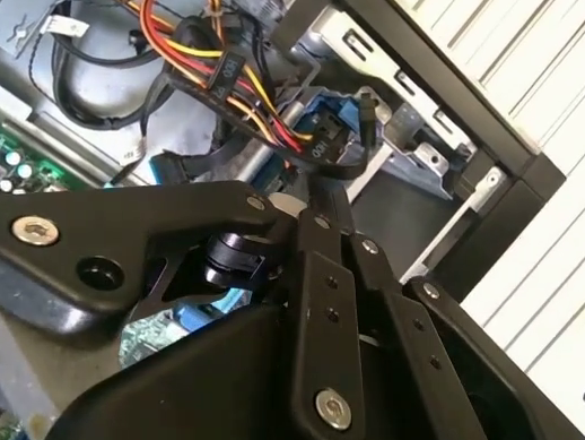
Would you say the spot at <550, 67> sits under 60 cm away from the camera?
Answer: yes
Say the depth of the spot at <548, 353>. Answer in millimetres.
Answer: 443 mm
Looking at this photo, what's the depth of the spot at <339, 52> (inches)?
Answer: 6.2 in
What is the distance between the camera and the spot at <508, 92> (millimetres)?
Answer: 356 mm
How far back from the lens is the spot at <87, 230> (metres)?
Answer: 0.077 m
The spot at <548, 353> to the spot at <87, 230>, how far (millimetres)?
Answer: 487 mm
